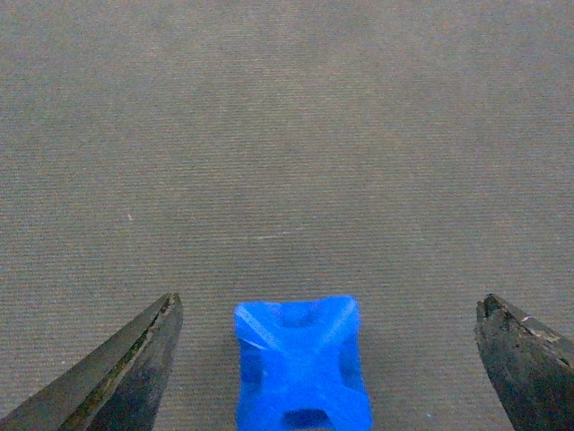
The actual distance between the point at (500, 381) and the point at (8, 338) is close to 224 millimetres.
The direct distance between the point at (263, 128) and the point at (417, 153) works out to 100 millimetres.
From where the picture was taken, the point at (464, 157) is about 228 millimetres away.
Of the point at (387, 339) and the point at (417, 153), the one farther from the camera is the point at (417, 153).
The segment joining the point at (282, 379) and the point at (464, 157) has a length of 188 millimetres.
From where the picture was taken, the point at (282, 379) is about 104 millimetres away.
